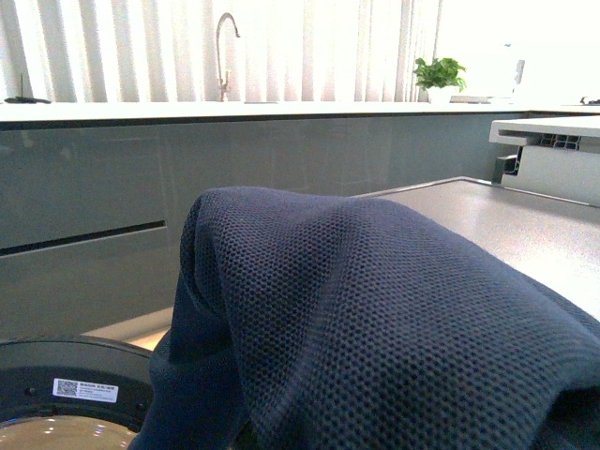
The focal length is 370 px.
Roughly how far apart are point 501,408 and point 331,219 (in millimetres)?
42

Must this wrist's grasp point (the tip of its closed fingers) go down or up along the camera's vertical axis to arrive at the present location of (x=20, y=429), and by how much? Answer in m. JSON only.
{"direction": "down", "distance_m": 0.207}

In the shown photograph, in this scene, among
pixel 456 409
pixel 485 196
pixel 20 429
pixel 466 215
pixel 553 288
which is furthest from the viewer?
pixel 485 196

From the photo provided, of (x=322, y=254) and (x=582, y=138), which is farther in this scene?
(x=582, y=138)

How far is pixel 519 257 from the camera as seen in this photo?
1.268 feet

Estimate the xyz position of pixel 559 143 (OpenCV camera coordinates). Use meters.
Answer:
(0.450, -0.148, 0.643)

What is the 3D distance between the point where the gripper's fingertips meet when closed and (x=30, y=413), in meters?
0.50

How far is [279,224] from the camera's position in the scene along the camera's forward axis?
0.08 meters

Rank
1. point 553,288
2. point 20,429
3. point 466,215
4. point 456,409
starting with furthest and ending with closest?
point 466,215
point 20,429
point 553,288
point 456,409

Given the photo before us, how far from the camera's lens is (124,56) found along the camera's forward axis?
1.59m

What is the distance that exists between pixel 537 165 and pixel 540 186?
0.124 feet

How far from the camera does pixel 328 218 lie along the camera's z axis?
0.07 meters

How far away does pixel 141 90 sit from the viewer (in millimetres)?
1650

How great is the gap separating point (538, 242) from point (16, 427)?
637 mm

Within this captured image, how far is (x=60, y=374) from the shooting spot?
431mm

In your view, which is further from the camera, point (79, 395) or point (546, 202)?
point (546, 202)

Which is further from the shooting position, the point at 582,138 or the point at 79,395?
the point at 582,138

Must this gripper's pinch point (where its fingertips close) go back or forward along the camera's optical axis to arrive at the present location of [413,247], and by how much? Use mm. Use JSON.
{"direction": "back", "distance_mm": 29}

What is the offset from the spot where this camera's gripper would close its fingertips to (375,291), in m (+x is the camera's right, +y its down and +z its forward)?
(0.005, -0.012, -0.038)

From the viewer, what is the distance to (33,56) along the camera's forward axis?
143.5 centimetres

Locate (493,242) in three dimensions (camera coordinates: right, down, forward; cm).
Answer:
(22.2, 1.5, 42.8)

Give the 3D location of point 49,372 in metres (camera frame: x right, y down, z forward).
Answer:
(-0.292, 0.167, 0.429)

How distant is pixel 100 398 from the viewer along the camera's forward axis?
1.444 feet

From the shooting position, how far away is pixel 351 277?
0.06 m

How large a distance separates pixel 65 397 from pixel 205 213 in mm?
480

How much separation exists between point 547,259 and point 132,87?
173.0 centimetres

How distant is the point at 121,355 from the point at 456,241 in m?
0.47
